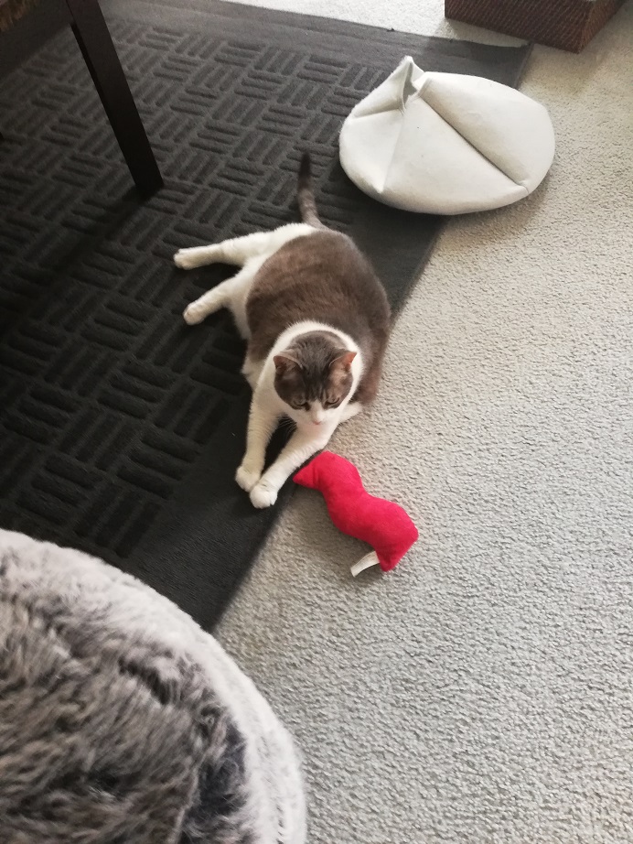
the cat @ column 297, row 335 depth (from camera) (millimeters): 1185
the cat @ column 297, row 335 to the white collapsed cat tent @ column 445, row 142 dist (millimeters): 484
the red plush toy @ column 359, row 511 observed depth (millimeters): 1150
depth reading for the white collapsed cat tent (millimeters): 1432
